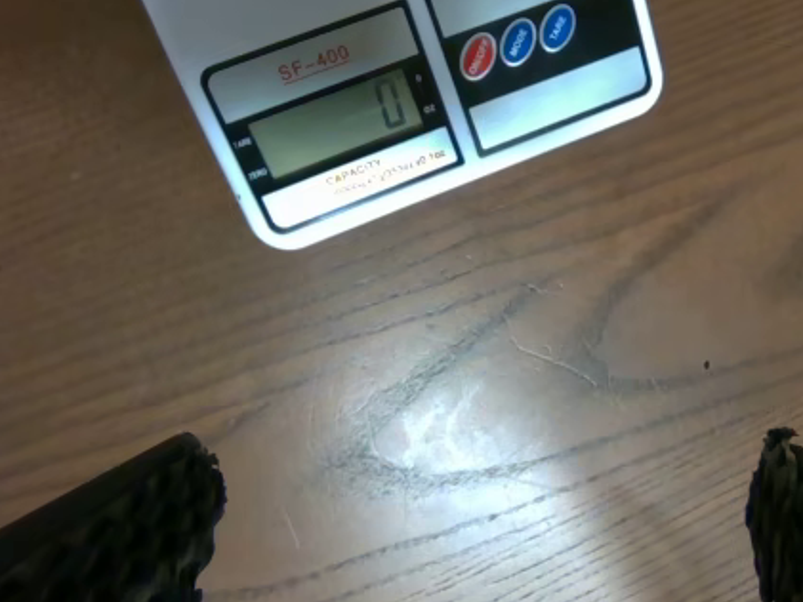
Is the separation between the scale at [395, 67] and the tool tip below 30 centimeters?

yes

